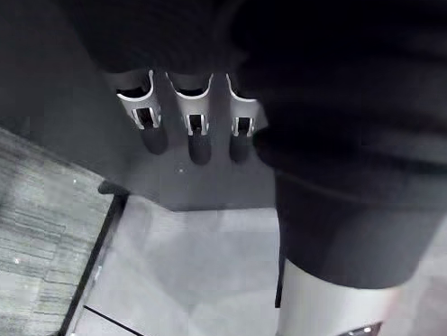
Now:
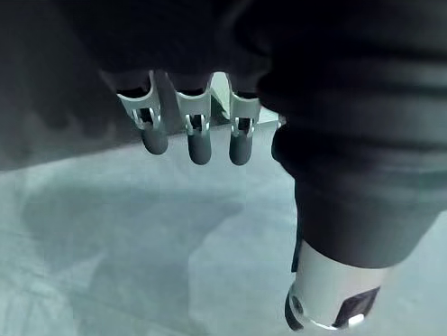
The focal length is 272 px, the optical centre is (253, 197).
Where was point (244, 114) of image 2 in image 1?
on the gripper
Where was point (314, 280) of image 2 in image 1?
on the gripper
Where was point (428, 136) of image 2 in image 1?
on the gripper
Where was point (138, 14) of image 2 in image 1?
on the gripper
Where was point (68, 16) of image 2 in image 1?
on the gripper
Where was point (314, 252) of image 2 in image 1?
on the gripper
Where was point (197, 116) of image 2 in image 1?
on the gripper
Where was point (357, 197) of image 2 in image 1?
on the gripper
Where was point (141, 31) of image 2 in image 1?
on the gripper
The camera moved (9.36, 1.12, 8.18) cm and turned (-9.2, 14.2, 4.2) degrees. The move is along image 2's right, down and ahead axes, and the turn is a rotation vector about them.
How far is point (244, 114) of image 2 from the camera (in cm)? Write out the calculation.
Same point in image 1: it moves with the camera, so can't triangulate
Depth ≈ 15.0 cm
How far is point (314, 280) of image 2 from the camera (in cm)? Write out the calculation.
Same point in image 1: it moves with the camera, so can't triangulate
Depth ≈ 8.2 cm
